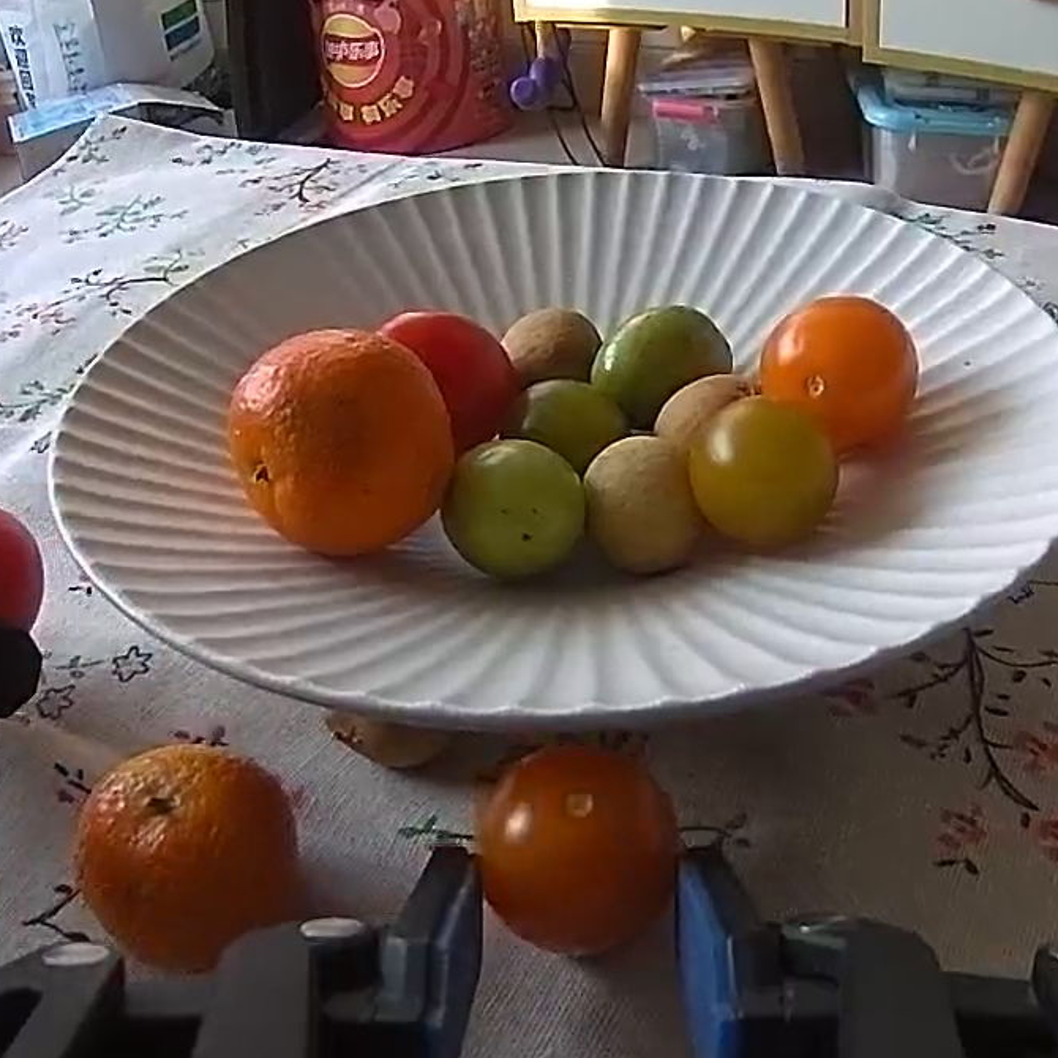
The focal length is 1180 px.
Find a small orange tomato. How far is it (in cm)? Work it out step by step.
Pixel: (842, 354)
Endpoints: (784, 321), (906, 412)
Size in the image = √((906 - 784)² + (412 - 321)²) = 152 px
Real size ≈ 3.1 cm
Distance from the camera = focal length × real size / size in the image = 1180 × 3.1 / 152 = 24.1 cm
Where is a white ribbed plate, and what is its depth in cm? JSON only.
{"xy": [957, 510], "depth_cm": 20.5}
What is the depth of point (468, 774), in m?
0.206
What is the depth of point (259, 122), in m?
1.398
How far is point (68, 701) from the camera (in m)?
0.229
